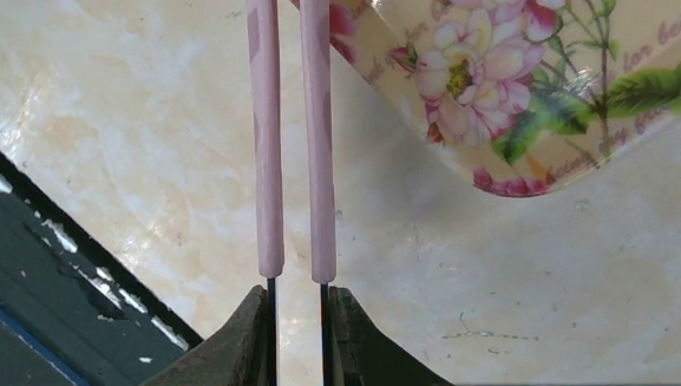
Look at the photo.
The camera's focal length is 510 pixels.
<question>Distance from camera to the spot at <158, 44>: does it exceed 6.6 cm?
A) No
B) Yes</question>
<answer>B) Yes</answer>
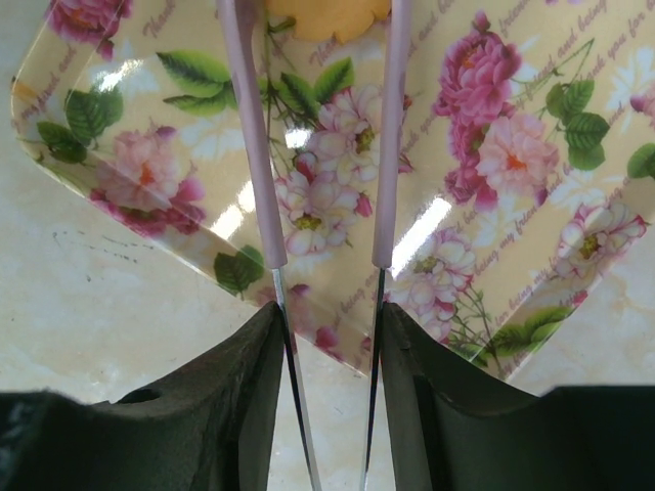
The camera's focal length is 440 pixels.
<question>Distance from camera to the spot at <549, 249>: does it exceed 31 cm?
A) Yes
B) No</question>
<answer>B) No</answer>
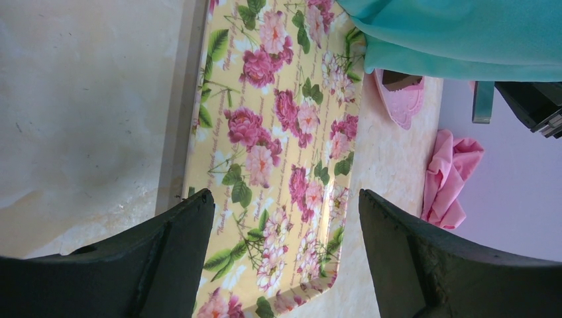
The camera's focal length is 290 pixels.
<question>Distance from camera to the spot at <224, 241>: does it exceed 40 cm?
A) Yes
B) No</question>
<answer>B) No</answer>
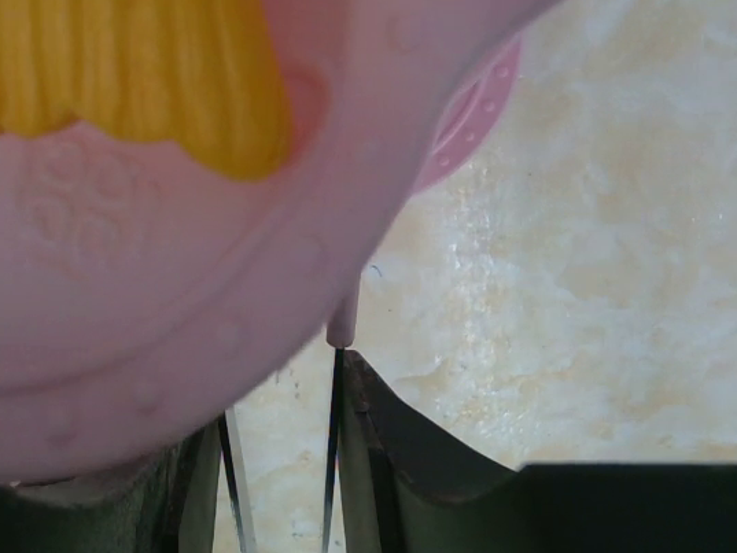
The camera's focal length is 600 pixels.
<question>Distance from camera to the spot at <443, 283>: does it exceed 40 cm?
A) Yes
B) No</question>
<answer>B) No</answer>
